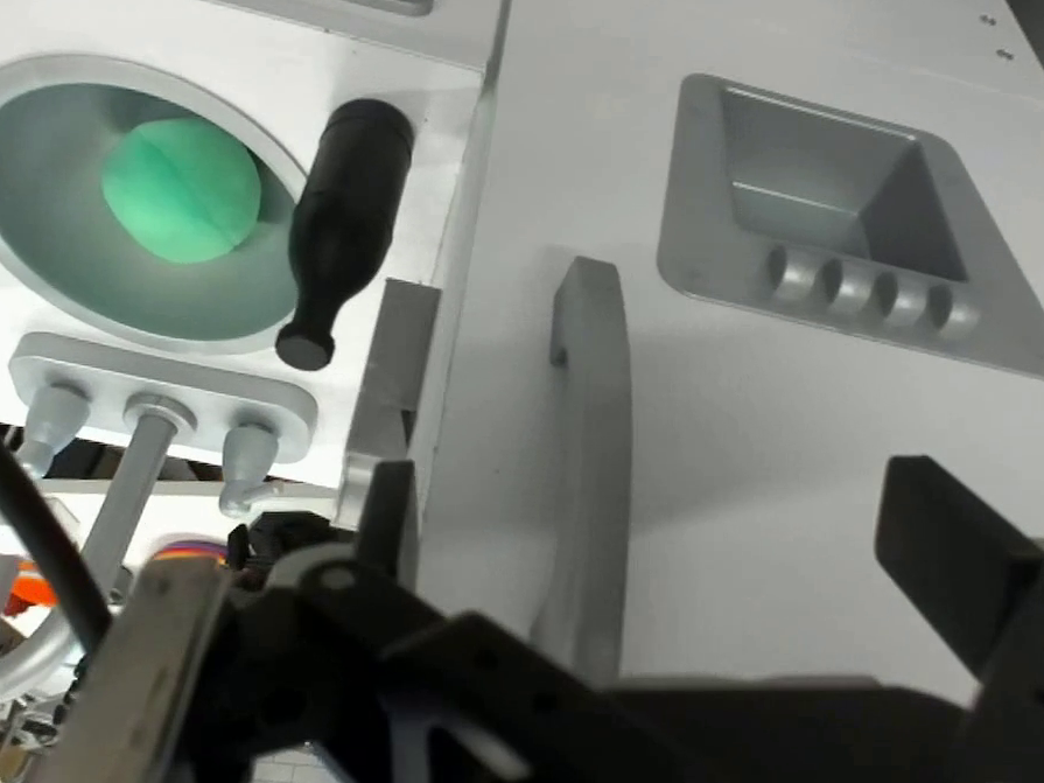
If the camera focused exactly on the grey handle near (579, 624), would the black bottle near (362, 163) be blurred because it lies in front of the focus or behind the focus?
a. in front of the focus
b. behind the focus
b.
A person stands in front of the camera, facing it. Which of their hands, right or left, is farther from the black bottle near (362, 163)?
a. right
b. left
b.
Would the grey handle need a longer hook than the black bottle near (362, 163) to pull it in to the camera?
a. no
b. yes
a.
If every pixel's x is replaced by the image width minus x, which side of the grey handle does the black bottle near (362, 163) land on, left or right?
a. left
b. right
b.
